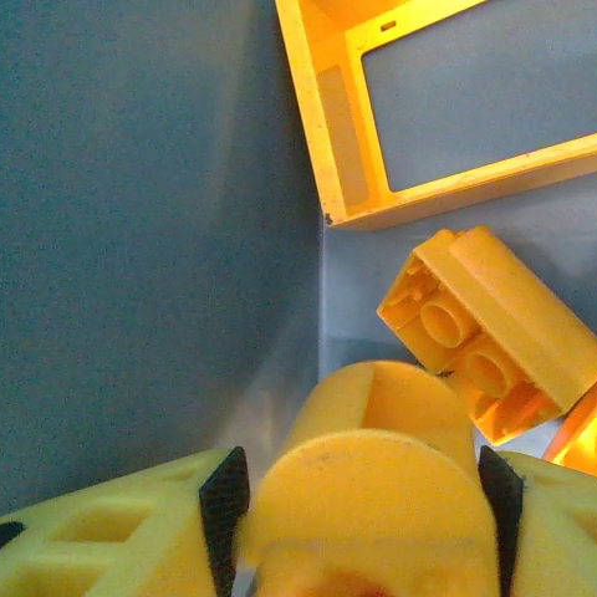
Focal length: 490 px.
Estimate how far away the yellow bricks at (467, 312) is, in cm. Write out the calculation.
Actual size ≈ 4.8 cm
Endpoints: (410, 255), (566, 410)
Size in the image = √((566 − 410)² + (410 − 255)²) = 220 px
Depth = focal length × actual size / size in the image = 490 × 4.8 / 220 = 10.7 cm
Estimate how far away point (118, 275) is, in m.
0.090
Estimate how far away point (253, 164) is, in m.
0.126
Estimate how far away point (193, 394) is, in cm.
11.0
